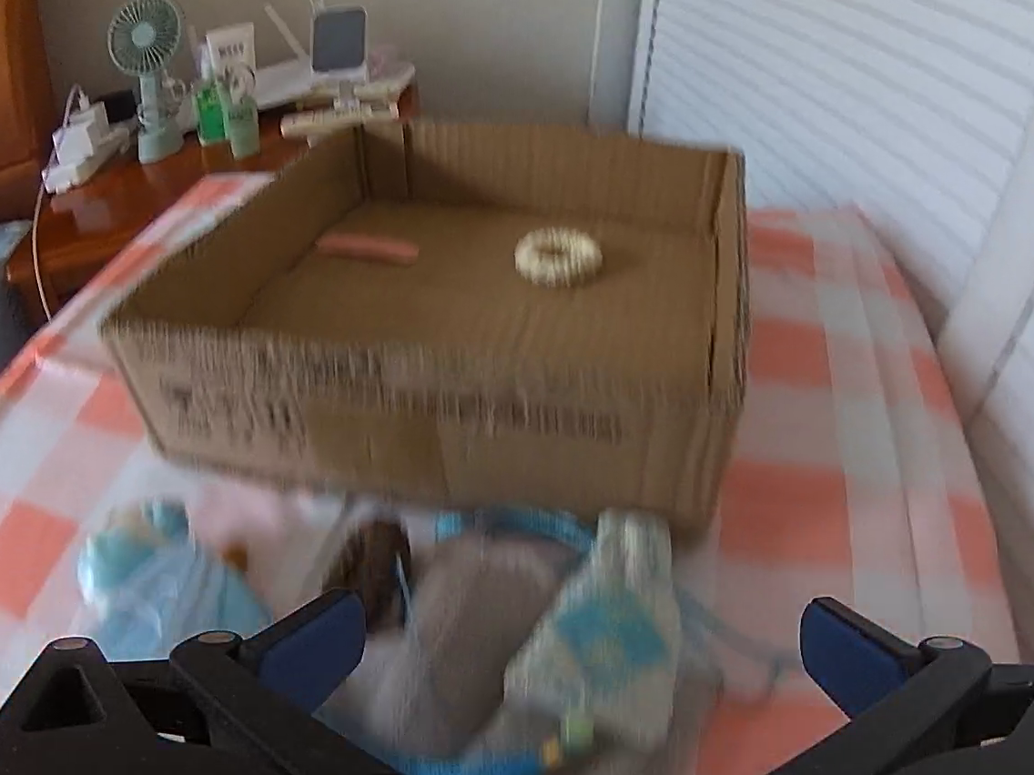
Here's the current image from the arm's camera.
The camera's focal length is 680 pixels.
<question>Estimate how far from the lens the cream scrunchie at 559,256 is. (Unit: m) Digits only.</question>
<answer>0.367</answer>
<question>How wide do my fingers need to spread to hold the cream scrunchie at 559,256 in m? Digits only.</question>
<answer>0.048</answer>
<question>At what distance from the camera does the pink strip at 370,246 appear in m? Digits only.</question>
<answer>0.377</answer>
